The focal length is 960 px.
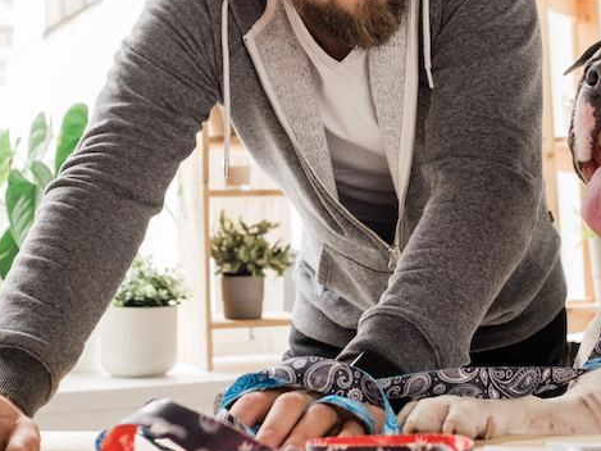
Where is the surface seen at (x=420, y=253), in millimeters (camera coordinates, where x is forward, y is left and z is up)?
(1078, -136, -31)

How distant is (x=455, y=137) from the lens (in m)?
1.20

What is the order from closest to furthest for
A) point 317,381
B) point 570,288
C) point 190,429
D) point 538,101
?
point 190,429 < point 317,381 < point 538,101 < point 570,288

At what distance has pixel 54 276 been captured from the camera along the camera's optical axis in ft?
3.87

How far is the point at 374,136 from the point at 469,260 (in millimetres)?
423

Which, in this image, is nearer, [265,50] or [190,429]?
[190,429]

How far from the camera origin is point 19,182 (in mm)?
2493

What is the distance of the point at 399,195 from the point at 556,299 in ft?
1.22

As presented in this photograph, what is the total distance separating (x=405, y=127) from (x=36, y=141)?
1516 millimetres

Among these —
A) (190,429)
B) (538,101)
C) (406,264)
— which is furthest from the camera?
(538,101)

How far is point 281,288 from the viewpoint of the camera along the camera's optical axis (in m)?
3.25

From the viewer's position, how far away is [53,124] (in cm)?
278

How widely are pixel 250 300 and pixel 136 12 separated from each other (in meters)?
0.96

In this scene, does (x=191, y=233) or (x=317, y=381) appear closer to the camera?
(x=317, y=381)

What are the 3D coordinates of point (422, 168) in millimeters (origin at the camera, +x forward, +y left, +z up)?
(1323, -169, 79)

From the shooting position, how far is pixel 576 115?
128cm

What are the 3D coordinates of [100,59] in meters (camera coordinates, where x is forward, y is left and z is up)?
(2.94, 0.61, 0.51)

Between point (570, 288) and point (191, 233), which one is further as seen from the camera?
point (570, 288)

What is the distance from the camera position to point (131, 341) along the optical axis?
255cm

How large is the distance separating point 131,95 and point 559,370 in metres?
0.71

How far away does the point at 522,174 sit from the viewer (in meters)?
1.17

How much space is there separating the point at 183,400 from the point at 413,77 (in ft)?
4.46

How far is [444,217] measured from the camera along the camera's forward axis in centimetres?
111
